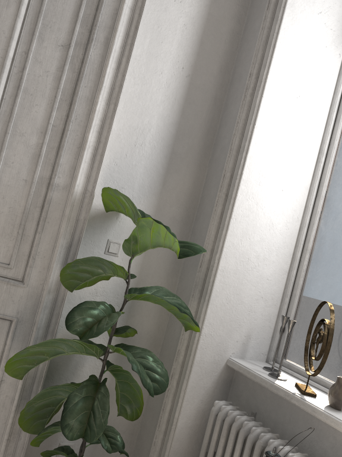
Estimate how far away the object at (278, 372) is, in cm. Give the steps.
Edges: (290, 320), (280, 380)
Real size ≈ 29.9 cm
Apparent size = sqrt((290 - 280)^2 + (380 - 320)^2) = 61 px
Focal length ≈ 530 px
Depth = focal length * real size / apparent size = 530 * 29.9 / 61 = 259.8 cm
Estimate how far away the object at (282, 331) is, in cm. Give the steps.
Edges: (287, 316), (267, 371)
Real size ≈ 29.9 cm
Apparent size = sqrt((287 - 267)^2 + (371 - 316)^2) = 59 px
Depth = focal length * real size / apparent size = 530 * 29.9 / 59 = 268.6 cm
